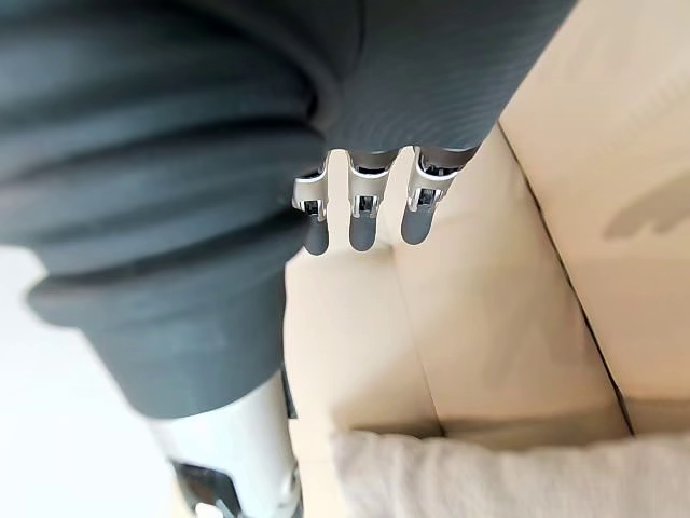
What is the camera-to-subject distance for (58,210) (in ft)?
0.146

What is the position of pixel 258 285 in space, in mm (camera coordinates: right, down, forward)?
(-15, 2, 63)

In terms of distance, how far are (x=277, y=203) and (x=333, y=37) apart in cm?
2.6

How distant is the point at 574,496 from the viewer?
0.274m

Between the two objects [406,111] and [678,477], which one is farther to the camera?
[678,477]

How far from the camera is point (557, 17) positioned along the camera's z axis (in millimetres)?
62

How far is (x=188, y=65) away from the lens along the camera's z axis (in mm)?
35

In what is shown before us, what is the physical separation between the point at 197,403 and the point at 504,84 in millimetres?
94

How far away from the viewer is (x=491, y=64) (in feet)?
0.206

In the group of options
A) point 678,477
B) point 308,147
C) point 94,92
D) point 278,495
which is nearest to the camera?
point 94,92

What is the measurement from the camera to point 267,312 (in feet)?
0.229

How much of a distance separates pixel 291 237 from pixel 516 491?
1.143ft

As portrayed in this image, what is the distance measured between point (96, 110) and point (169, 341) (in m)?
0.039

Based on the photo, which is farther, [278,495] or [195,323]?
[278,495]

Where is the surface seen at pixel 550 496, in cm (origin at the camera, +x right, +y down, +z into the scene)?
(18.3, 19.2, 28.0)

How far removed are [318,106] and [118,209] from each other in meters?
0.038

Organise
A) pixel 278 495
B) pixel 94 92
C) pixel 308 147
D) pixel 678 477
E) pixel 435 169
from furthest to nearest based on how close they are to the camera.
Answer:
pixel 678 477, pixel 435 169, pixel 278 495, pixel 308 147, pixel 94 92

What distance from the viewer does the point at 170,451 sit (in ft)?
0.247

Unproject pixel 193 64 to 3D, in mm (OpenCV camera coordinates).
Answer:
(-15, -22, 35)

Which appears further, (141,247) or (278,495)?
(278,495)

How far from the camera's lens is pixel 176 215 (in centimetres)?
4.9

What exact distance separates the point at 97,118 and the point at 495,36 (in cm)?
6.4

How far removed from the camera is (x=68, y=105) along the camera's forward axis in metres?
0.036
